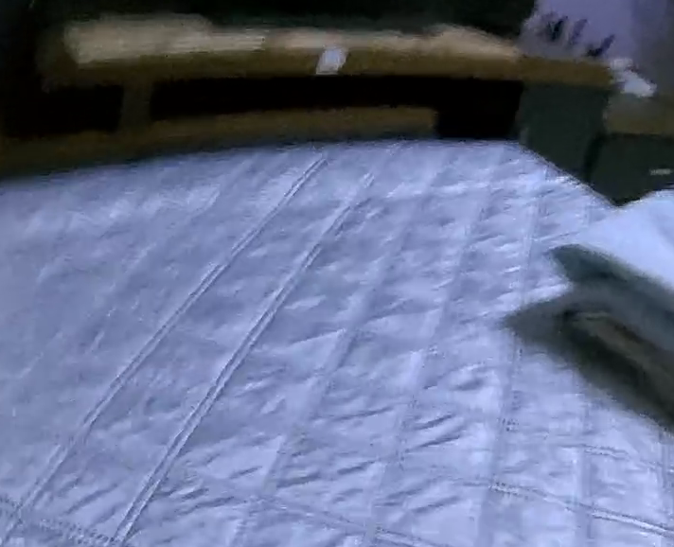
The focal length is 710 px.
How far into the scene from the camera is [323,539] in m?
0.303

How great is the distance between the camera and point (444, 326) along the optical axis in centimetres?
46.6

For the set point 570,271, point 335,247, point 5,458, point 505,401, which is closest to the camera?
point 5,458

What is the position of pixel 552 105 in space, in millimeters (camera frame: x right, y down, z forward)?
(465, -390, 1499)

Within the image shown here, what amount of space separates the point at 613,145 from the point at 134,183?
1.404 meters

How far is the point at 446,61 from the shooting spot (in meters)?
1.298

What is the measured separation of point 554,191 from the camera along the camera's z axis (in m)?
0.718

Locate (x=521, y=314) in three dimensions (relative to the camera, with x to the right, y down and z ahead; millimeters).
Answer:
(131, 28, 493)

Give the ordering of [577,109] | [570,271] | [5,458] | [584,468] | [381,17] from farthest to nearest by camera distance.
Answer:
[577,109] → [381,17] → [570,271] → [584,468] → [5,458]

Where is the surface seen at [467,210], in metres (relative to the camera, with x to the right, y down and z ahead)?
(0.117, -0.059, 0.637)

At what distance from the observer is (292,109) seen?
122.6cm

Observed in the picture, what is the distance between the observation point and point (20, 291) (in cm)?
44.1

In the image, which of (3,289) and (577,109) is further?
(577,109)

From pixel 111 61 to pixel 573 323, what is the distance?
0.798m

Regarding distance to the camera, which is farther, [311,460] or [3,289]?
[3,289]

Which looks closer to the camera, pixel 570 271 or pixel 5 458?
pixel 5 458

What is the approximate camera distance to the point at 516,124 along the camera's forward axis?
1.460 meters

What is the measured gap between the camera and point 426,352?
438 millimetres

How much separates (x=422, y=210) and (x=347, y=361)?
0.771 feet

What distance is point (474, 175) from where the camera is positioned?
717 millimetres

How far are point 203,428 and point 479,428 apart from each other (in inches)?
6.01

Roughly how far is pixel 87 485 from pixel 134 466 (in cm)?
2.6

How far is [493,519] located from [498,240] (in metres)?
0.313
